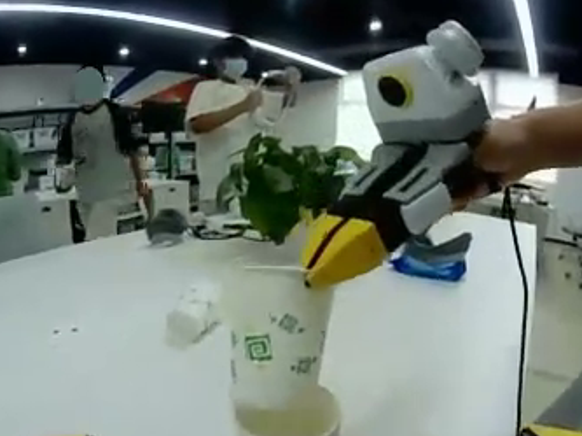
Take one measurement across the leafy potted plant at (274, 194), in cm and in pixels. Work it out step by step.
Real span ≈ 23.6 cm
Endpoints: (253, 224), (311, 145)
Span in pixels = √((311 - 253)² + (224 - 145)²) = 98 px
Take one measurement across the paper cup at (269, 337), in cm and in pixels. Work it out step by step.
Real span ≈ 5.6 cm
Endpoints: (231, 335), (323, 341)
Span in pixels = √((323 - 231)² + (341 - 335)²) = 92 px
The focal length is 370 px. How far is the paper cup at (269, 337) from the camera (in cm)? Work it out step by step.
Distance from the camera = focal length × real span / span in pixels = 370 × 5.6 / 92 = 22.5 cm
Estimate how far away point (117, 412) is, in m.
0.34
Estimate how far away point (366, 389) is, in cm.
41.8
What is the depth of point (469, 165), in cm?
21.7
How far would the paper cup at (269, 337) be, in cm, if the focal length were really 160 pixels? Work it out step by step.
Distance from the camera = focal length × real span / span in pixels = 160 × 5.6 / 92 = 9.7 cm
